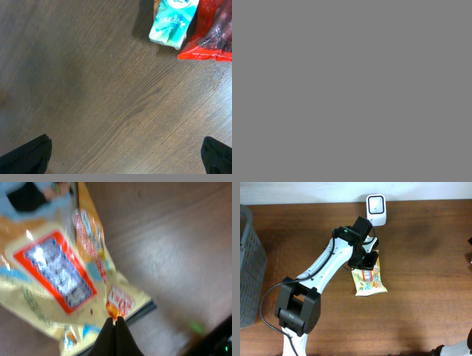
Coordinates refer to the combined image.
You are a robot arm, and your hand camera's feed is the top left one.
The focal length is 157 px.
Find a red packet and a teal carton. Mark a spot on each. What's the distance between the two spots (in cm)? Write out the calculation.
Red packet: pixel (221, 36), depth ≈ 22.0 cm
Teal carton: pixel (172, 21), depth ≈ 23.4 cm
Gap across the image ≈ 7.0 cm
Depth gap = 23.4 - 22.0 = 1.4 cm
Distance = √(gap across the image² + depth gap²) = √(7.0² + 1.4²) = 7.1 cm
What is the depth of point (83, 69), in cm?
33.0
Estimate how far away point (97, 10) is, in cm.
31.1
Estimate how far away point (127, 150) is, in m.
0.327
